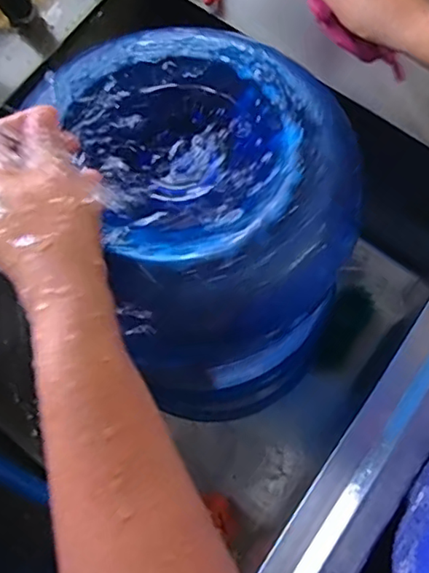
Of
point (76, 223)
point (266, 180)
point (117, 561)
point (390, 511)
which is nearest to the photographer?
point (117, 561)

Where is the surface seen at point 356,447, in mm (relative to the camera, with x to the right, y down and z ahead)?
(119, 129, 477)

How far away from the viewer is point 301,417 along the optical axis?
2.599 feet

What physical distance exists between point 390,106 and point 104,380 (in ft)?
1.190

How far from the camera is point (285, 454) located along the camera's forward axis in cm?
78.5

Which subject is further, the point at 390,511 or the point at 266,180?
the point at 390,511

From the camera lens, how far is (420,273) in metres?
0.772

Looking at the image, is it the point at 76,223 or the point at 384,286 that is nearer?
the point at 76,223

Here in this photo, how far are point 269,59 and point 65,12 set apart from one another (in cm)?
27.3

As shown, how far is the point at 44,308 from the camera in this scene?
28.8cm

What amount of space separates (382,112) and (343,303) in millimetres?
351

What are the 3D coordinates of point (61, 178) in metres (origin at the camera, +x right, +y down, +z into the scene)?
(-0.077, -0.057, 0.305)

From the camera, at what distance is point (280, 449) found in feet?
2.580

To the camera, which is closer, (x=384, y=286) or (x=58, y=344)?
(x=58, y=344)

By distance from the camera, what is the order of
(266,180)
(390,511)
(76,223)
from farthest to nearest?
(390,511) > (266,180) > (76,223)

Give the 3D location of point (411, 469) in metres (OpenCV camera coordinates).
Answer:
(0.154, 0.139, 0.446)

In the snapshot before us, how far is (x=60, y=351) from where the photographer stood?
28.0 centimetres

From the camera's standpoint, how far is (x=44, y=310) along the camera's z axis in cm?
28.9

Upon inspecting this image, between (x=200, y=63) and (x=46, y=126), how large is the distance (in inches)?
5.11

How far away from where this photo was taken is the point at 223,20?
0.539 m

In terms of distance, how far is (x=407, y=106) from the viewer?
1.608ft

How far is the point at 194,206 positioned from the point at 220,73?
105mm

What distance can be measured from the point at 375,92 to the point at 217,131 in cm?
19.4
